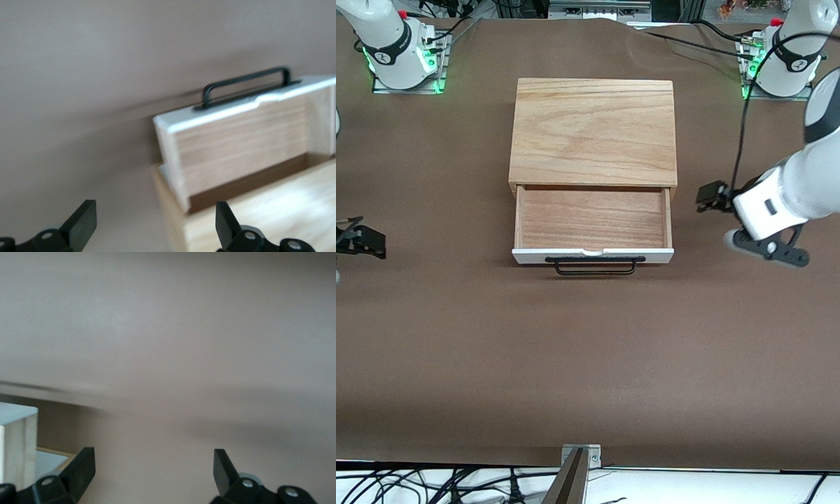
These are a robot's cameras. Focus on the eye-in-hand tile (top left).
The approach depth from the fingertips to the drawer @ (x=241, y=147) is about 229 mm.
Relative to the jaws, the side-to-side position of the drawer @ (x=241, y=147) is 149 mm right.
